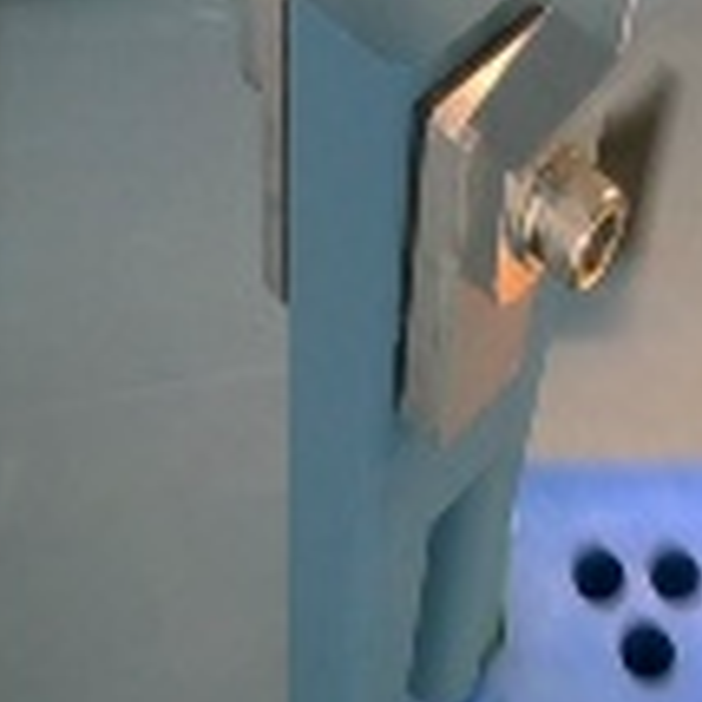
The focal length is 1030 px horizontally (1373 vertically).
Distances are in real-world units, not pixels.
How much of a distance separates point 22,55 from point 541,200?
0.531 m

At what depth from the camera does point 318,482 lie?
6.69 inches

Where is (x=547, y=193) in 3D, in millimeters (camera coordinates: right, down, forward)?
(22, -13, 117)

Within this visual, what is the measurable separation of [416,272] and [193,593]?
0.299m

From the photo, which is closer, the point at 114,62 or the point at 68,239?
the point at 68,239

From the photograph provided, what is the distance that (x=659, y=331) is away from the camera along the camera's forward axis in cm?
47.9

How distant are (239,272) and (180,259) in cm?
3.0

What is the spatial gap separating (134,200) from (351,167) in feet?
1.373

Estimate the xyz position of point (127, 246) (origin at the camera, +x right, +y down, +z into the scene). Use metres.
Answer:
(-0.110, -0.038, 0.514)

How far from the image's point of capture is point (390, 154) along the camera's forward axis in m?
0.123

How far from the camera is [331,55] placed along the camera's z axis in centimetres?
12.4

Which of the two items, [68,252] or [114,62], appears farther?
[114,62]

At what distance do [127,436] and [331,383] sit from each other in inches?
12.39

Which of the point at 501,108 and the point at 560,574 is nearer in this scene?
the point at 501,108

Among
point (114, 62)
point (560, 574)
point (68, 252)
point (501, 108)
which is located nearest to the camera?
point (501, 108)

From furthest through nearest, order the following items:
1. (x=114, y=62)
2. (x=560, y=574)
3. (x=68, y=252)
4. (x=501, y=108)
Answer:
(x=114, y=62) > (x=68, y=252) > (x=560, y=574) > (x=501, y=108)

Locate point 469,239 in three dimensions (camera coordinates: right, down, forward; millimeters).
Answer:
(14, -9, 121)

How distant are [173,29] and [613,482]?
0.347 meters

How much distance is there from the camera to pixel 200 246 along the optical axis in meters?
0.513

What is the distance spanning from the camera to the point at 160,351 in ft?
1.569

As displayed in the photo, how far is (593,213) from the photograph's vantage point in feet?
0.382

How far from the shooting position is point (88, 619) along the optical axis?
0.405m

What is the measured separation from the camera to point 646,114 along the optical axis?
1.510 ft
